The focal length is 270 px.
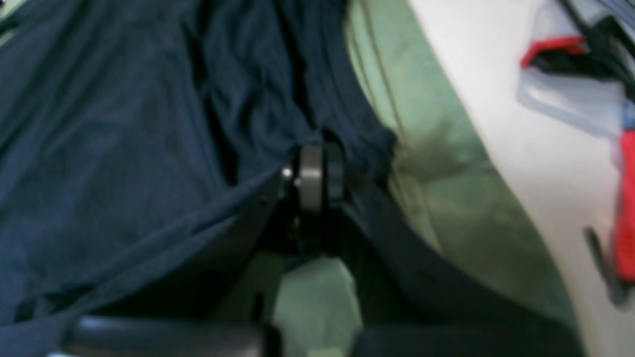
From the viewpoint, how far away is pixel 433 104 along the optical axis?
0.18 m

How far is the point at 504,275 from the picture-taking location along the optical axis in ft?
0.46

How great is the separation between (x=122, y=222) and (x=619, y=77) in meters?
0.33

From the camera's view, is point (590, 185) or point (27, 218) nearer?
point (590, 185)

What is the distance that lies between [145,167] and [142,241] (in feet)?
0.19

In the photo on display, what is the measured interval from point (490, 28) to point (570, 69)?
0.191 feet

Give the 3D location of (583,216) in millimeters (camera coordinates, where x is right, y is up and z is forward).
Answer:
(143, -20, 144)

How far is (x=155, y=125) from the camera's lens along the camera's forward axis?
0.22 m

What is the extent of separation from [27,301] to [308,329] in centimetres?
19.8

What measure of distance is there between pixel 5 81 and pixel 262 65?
0.924 ft

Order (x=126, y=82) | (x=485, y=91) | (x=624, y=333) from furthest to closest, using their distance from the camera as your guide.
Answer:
(x=126, y=82), (x=485, y=91), (x=624, y=333)

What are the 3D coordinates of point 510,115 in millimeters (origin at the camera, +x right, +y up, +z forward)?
(120, 40, 168)

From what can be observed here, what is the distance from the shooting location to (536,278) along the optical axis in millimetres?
137

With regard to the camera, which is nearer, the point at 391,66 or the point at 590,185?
the point at 590,185

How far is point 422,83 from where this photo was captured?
0.609 feet

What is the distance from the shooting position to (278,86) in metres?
0.21

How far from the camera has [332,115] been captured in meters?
0.19

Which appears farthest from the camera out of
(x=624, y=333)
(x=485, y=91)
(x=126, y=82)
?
(x=126, y=82)

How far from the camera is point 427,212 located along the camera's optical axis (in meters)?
0.16

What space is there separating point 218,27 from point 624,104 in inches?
11.55

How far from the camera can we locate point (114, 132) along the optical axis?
223 mm

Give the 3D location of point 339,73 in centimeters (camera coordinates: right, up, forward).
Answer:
(1.5, 7.7, 19.9)

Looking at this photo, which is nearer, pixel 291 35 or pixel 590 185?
pixel 590 185
